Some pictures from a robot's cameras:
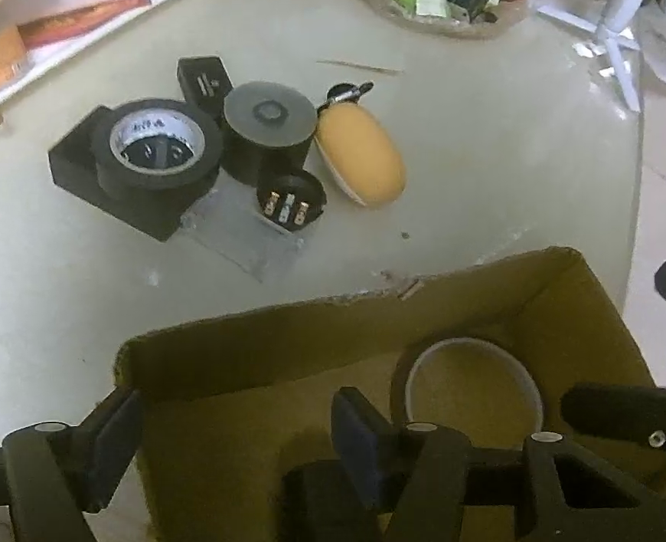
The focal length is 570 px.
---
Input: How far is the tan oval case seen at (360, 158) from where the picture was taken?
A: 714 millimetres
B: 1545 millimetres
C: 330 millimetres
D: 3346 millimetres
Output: C
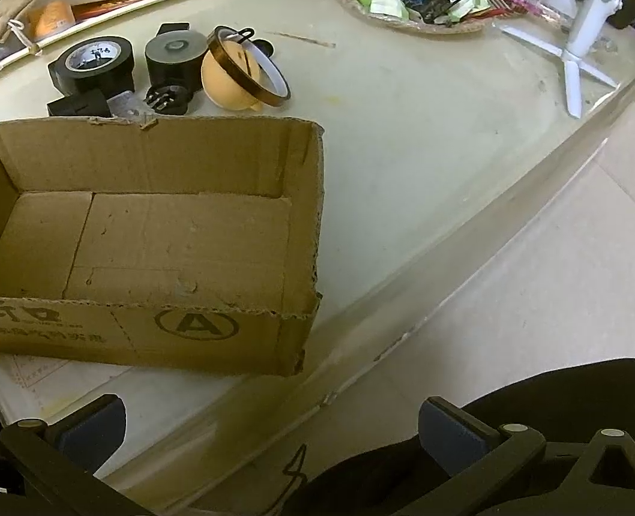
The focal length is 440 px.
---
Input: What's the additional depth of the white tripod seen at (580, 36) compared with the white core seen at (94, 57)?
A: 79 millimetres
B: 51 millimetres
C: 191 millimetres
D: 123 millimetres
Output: D
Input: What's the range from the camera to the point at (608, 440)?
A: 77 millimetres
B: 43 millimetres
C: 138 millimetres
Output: A
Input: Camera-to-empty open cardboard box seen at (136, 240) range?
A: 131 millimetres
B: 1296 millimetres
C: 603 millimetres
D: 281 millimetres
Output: D
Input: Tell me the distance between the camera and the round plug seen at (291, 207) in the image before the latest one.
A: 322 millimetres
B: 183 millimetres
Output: A
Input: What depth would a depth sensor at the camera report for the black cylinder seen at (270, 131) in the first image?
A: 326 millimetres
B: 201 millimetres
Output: A
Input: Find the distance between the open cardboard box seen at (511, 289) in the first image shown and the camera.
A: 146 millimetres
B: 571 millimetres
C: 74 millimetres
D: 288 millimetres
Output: D
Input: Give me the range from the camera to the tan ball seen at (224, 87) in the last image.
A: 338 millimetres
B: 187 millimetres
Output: A
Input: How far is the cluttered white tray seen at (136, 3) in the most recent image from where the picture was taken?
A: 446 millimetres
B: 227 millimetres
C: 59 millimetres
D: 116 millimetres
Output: A
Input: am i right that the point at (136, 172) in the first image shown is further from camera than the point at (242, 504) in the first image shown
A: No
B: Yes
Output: B
